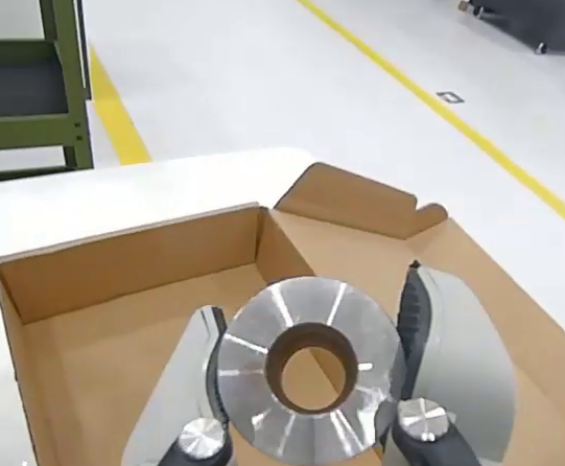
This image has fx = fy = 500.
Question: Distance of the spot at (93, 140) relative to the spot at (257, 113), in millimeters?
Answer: Approximately 579 mm.

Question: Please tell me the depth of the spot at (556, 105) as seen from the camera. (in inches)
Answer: The depth is 94.4 in.

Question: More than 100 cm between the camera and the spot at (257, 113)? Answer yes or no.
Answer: Yes

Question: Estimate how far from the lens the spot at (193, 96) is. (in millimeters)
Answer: 1972 mm or so.

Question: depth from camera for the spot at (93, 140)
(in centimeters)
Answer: Its depth is about 167.4 cm.

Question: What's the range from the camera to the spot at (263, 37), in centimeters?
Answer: The spot at (263, 37) sits about 250.0 cm away.

